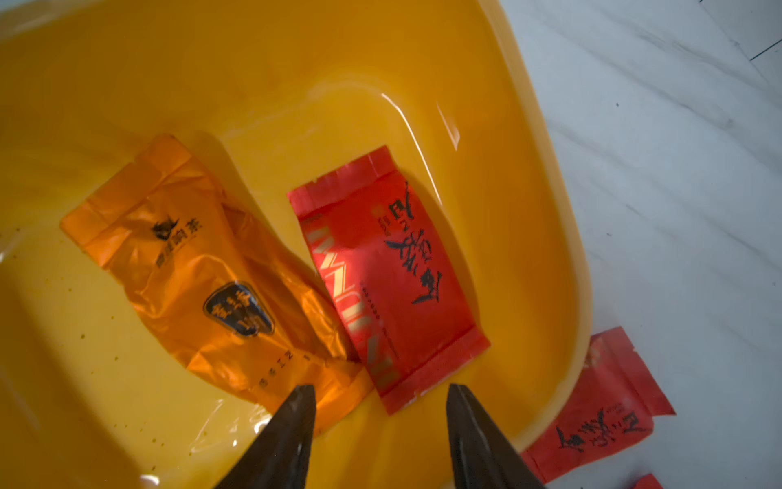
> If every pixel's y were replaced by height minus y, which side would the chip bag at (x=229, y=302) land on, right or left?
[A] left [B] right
A
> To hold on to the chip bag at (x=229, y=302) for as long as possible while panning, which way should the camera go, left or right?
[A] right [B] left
B
